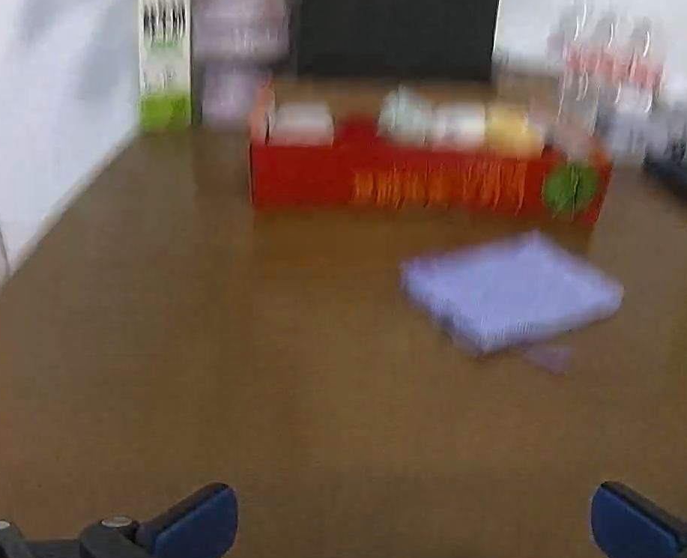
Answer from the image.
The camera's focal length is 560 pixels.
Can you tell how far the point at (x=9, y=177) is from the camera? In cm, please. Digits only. 87
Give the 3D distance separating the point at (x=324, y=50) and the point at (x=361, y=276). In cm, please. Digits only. 42
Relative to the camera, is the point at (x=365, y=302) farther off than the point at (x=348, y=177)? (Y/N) N
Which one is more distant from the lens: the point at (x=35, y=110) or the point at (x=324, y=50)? point at (x=35, y=110)
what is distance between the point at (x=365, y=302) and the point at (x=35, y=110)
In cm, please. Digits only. 77
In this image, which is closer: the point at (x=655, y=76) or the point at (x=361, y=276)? point at (x=361, y=276)
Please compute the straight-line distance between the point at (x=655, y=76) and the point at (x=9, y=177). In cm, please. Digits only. 110
